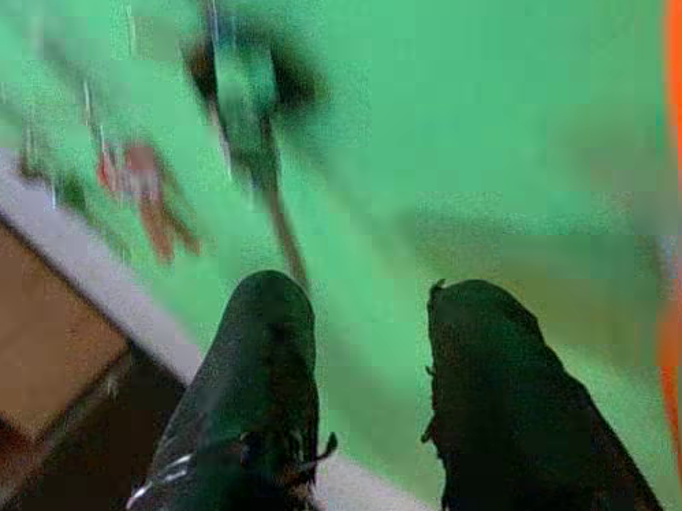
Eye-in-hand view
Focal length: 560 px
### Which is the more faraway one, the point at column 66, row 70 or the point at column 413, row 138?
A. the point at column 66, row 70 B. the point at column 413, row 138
A

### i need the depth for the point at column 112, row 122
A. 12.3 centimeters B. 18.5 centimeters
B

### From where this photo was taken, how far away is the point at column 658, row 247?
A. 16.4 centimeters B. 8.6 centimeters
B

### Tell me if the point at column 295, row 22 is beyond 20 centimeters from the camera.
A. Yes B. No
B

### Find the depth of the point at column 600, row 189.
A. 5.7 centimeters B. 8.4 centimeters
B

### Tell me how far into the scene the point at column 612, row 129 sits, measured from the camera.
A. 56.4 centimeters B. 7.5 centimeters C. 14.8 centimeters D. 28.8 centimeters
B

